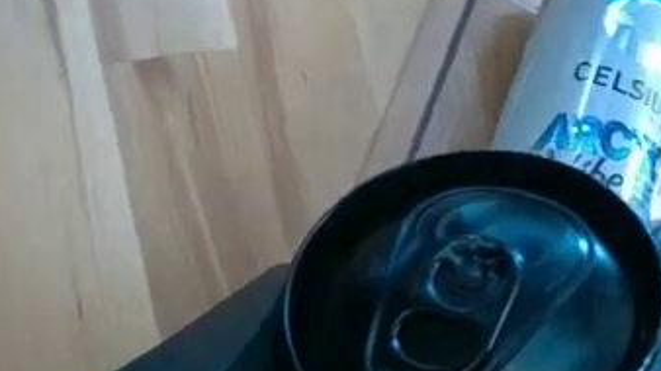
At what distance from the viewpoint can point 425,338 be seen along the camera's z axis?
0.08 metres

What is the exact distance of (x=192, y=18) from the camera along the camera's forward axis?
0.728 feet

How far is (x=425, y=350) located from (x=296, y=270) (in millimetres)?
22

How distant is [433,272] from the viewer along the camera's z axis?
89 mm

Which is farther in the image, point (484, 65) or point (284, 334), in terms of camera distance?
point (484, 65)

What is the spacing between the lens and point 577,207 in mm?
90

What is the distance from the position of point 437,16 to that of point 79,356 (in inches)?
6.72

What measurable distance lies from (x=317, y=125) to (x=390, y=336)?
0.482 ft

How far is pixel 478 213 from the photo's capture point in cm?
9.3

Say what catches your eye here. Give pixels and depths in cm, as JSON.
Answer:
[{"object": "pale blue label", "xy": [607, 63], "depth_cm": 18.8}]

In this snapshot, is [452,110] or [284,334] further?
[452,110]

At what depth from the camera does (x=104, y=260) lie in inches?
7.94

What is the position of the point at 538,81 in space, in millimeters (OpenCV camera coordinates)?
(68, -34, 200)

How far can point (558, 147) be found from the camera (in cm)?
18.2

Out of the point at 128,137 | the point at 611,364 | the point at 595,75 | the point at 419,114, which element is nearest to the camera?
the point at 611,364

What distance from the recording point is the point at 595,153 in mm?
178

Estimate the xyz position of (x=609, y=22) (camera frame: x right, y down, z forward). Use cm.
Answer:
(9.0, -5.3, 19.4)
